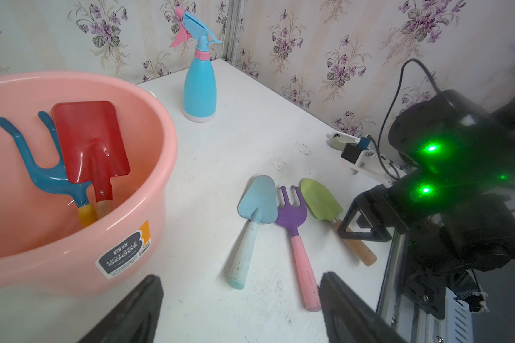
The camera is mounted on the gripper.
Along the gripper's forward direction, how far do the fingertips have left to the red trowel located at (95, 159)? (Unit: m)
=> Close to 0.168 metres.
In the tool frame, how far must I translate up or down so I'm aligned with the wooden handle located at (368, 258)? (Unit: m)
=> Move 0.188 metres down.
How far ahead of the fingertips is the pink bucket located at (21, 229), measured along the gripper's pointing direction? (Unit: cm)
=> That'd be 11.5 centimetres.
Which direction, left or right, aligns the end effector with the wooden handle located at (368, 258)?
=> Right for the wooden handle located at (368, 258).
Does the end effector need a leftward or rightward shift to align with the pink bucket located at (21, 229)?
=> Left, as far as I can tell.
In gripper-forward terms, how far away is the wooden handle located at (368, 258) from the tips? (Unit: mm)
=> That'd be 173 millimetres.
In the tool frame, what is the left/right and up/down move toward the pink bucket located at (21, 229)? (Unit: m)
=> It's 0.258 metres left and 0.074 metres down in the gripper's frame.
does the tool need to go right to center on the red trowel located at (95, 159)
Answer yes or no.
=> No.
